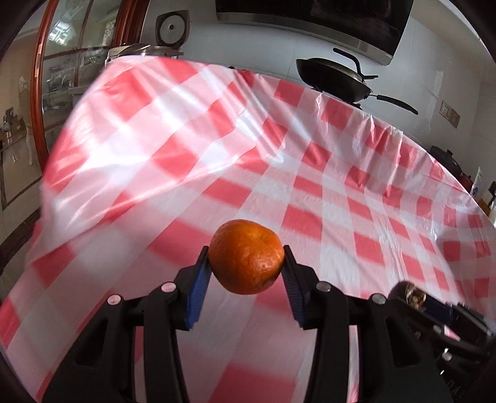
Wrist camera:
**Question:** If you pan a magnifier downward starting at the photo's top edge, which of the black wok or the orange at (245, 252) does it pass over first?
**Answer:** the black wok

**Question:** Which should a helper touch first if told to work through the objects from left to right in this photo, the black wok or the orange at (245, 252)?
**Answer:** the orange

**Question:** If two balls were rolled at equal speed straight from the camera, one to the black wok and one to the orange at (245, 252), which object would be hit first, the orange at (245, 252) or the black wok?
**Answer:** the orange

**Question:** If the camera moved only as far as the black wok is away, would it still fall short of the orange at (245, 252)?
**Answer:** no

